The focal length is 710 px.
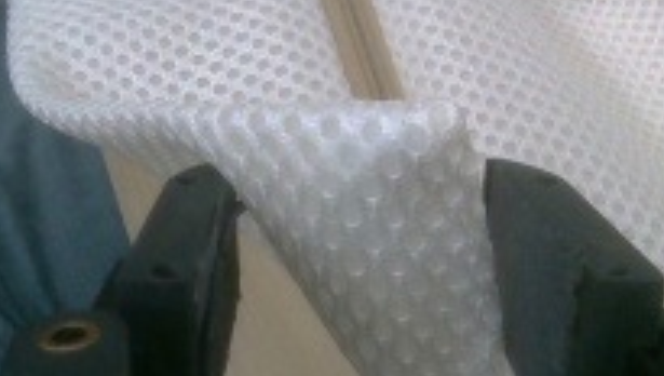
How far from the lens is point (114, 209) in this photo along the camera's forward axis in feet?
1.010

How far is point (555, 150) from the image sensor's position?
130mm

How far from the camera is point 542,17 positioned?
0.204 m

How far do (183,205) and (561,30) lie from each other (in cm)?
14.7

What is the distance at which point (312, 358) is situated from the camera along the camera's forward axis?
175 mm

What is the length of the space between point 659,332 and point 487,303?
27mm

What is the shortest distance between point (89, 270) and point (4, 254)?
36 mm

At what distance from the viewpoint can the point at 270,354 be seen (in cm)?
17.8

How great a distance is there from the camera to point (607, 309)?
2.82 inches

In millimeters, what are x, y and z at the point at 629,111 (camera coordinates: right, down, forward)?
(75, -19, 180)

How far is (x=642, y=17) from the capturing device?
0.196m

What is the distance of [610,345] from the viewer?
73mm

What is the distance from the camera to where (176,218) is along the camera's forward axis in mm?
85

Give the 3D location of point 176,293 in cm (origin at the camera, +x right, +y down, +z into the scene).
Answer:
(-1.6, 1.1, 7.1)

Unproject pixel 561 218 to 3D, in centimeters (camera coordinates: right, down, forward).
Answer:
(2.6, 0.3, 8.3)
